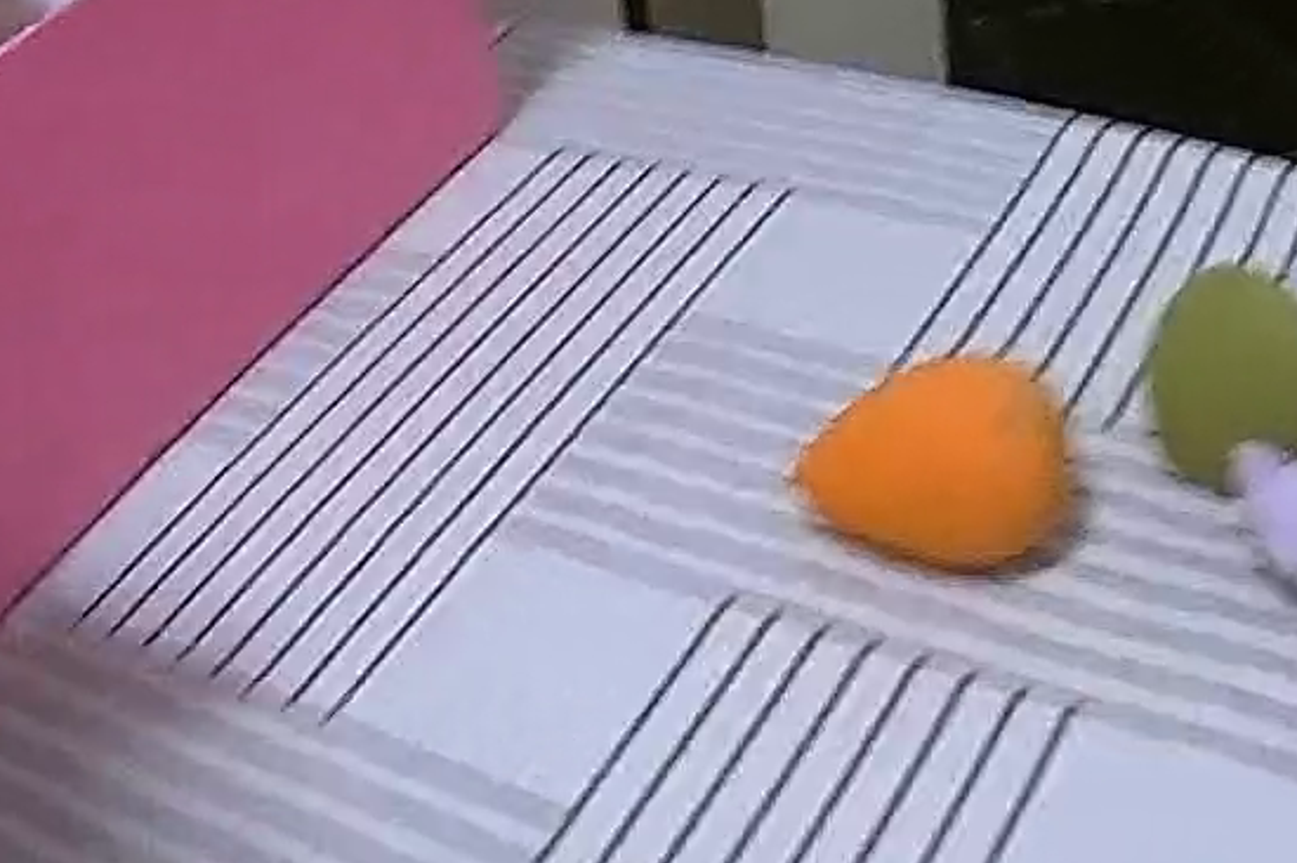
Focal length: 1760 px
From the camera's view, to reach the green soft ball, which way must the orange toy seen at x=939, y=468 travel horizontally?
right
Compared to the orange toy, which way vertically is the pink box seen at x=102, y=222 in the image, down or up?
up
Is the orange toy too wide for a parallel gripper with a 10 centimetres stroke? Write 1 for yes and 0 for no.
0
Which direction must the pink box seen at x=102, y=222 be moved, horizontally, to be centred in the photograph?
right
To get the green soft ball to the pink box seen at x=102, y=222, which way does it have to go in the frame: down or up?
up
